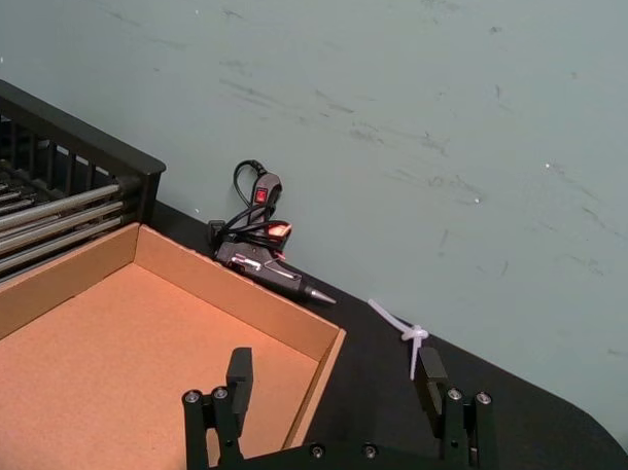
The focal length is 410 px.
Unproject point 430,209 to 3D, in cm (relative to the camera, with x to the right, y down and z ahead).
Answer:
(11.0, -2.4, 37.8)

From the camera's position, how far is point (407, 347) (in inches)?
15.42

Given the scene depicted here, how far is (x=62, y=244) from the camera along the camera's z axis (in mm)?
286

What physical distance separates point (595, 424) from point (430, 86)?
0.366 m

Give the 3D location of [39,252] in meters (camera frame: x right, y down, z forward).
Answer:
(-0.183, 0.012, 0.271)

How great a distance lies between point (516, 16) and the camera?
307 mm

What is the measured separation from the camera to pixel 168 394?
0.861ft

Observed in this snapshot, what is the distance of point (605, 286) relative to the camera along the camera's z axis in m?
0.353

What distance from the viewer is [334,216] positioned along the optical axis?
1.349ft

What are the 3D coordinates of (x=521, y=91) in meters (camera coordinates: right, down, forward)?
(0.167, -0.116, 0.322)

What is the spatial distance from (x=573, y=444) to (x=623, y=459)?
53mm

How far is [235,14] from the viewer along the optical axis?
37.6 centimetres

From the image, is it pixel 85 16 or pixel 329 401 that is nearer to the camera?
pixel 329 401

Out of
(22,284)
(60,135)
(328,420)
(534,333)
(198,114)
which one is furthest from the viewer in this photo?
(198,114)

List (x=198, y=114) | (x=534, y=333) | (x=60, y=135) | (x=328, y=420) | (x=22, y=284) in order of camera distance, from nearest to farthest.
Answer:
(x=22, y=284) → (x=328, y=420) → (x=60, y=135) → (x=534, y=333) → (x=198, y=114)

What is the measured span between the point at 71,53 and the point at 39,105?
4.68 inches

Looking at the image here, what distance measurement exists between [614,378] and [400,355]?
0.687ft

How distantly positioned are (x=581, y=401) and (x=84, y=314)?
18.25 inches

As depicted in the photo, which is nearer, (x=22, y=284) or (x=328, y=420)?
(x=22, y=284)

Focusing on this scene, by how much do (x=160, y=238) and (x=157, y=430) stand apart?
0.160m

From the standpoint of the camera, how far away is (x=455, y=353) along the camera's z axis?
1.345ft

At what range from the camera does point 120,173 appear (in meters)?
0.340

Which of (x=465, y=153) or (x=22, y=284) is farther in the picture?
(x=465, y=153)
